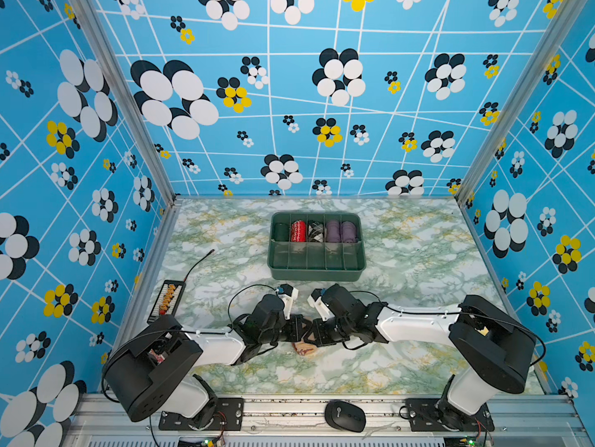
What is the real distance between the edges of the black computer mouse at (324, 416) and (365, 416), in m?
0.10
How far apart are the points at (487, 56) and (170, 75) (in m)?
0.91
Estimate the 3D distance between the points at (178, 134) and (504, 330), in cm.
104.3
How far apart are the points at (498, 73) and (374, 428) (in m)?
1.02
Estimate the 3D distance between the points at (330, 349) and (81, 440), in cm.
64.2
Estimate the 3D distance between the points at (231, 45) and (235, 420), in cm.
96.9
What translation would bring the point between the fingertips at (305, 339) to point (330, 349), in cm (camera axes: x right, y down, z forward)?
7.0, 3.0, 0.2
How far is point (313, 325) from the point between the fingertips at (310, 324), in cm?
9.9
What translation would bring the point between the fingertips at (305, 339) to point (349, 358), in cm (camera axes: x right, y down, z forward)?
12.1, 4.8, -1.4
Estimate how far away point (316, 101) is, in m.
0.96
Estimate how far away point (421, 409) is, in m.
0.76
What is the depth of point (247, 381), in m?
0.81
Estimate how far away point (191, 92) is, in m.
0.93
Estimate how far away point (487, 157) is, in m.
1.08
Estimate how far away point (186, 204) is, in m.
1.21
